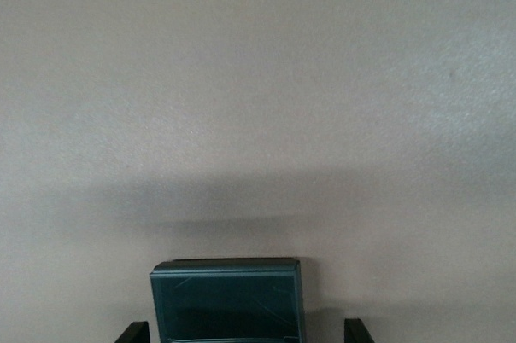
Query: How far left or right should I steer the arm to line up with the phone at x=230, y=333 (cm)? Digits only. Count right as positive.
Result: -0.7
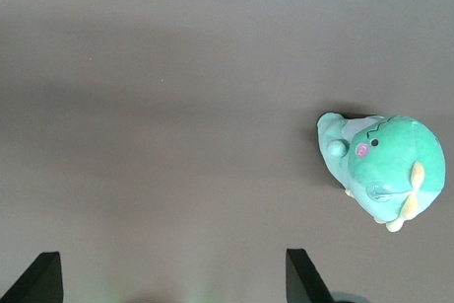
Query: How far left or right should I steer the arm to line up with the plush toy at x=384, y=169 (cm)? Digits only. Use signs: + is right.
Result: +21.4
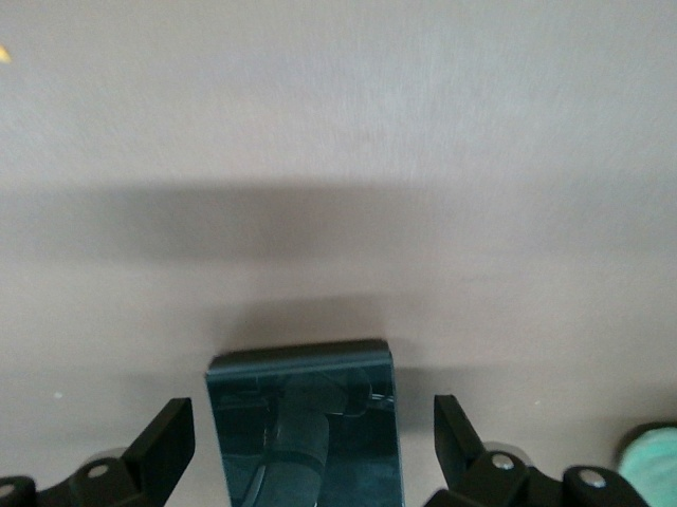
Query: How far left or right should I steer the arm to line up with the phone at x=307, y=433 (cm)? Digits only. Positive means right.
Result: -0.2
